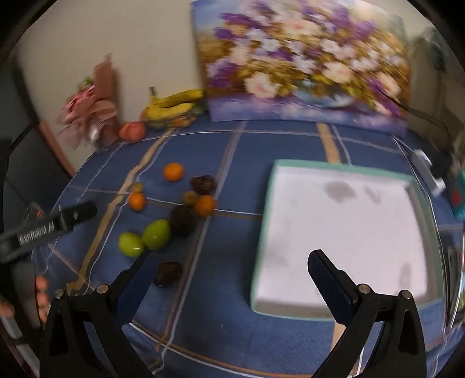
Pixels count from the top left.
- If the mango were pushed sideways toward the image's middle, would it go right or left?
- Right
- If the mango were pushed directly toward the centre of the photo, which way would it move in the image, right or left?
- Right
